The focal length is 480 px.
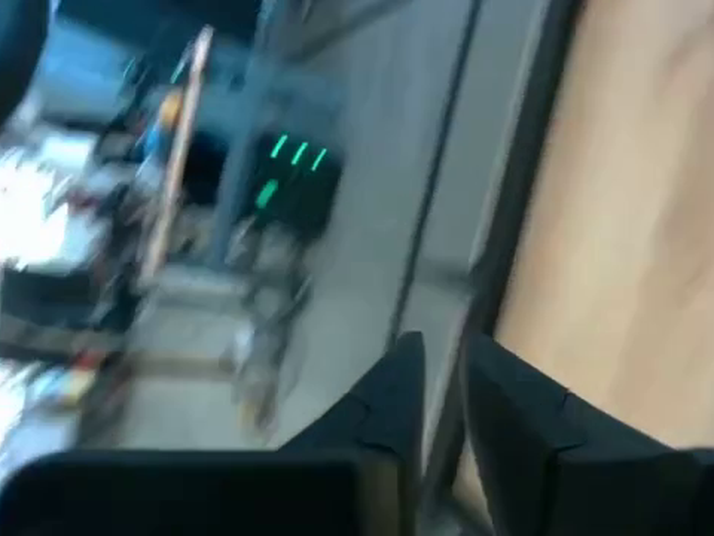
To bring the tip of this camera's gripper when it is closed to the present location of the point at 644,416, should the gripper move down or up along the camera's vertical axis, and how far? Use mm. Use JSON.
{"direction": "down", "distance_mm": 54}

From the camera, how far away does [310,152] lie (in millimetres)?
2637

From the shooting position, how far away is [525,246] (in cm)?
32.1

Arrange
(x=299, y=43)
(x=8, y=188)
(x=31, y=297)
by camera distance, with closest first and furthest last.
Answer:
(x=31, y=297) < (x=8, y=188) < (x=299, y=43)

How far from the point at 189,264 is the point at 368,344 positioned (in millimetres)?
1184

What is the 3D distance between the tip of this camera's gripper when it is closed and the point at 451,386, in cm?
24.3

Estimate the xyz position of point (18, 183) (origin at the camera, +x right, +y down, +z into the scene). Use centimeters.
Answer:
(-181.9, -45.4, 276.6)

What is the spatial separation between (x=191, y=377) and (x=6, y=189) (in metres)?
1.609

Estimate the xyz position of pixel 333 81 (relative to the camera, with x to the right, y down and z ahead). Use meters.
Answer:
(-0.139, -1.203, 3.139)

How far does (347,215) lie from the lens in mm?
2582

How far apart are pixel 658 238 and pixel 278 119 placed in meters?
2.973

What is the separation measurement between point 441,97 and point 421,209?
19.13 inches

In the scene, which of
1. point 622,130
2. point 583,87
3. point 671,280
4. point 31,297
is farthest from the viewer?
point 31,297

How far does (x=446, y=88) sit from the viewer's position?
1.987 metres

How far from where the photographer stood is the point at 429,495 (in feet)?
1.103

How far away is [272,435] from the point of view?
112.74 inches

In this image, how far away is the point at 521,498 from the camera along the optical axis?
6.6 centimetres

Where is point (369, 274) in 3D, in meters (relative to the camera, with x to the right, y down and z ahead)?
(0.065, 0.031, 2.248)

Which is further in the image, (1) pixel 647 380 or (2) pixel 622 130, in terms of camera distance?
(2) pixel 622 130

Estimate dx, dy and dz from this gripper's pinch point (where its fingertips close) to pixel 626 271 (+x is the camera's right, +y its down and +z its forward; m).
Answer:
(0.128, -0.018, 0.143)

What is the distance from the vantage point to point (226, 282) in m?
2.881

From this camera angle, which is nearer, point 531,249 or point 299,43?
point 531,249

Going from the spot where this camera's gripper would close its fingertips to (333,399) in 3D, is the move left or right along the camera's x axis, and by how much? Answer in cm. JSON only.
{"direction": "left", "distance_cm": 12.4}

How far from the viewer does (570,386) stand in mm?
270

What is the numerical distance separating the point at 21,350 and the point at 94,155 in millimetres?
1011

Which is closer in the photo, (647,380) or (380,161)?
(647,380)

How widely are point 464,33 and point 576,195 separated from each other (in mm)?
1904
